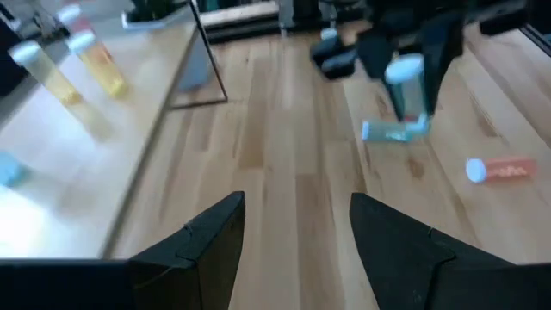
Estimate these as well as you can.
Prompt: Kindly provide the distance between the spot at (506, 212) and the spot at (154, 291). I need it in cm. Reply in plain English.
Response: I'd say 37.0 cm.

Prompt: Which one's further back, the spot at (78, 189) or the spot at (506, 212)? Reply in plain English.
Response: The farther one is the spot at (506, 212).

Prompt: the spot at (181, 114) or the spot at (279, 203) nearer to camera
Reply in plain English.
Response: That would be the spot at (279, 203).

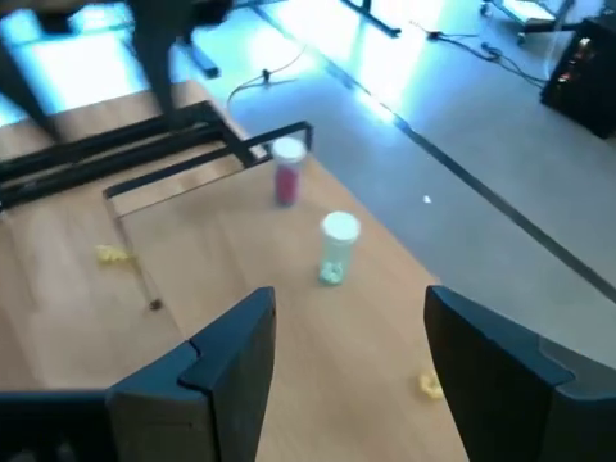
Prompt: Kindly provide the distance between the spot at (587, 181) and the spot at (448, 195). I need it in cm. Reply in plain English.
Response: I'd say 77.9 cm.

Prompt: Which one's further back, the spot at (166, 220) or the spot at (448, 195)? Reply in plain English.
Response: The farther one is the spot at (448, 195).

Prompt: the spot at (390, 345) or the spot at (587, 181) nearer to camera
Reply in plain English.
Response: That would be the spot at (390, 345).

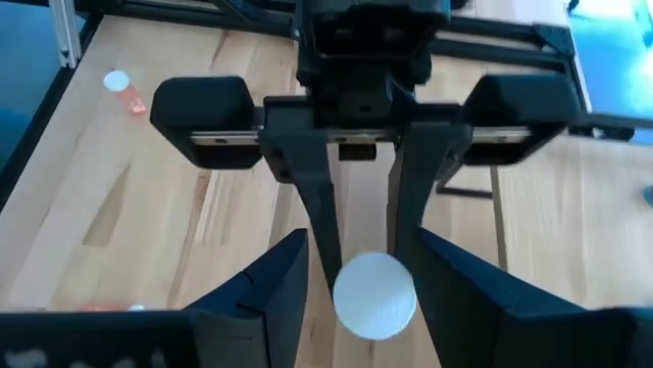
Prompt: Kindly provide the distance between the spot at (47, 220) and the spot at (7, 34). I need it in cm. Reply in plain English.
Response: I'd say 31.0 cm.

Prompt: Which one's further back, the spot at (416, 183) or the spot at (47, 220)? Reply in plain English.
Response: The farther one is the spot at (47, 220).

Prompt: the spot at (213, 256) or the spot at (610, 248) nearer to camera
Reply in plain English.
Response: That would be the spot at (610, 248).

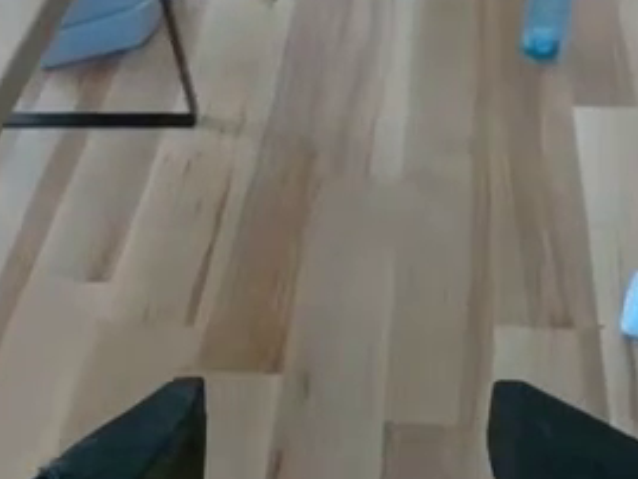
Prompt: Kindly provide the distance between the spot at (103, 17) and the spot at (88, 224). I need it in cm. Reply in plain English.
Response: I'd say 14.8 cm.

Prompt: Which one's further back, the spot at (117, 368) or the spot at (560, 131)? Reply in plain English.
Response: The farther one is the spot at (560, 131).

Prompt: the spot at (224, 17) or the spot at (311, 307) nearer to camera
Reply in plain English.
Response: That would be the spot at (311, 307).

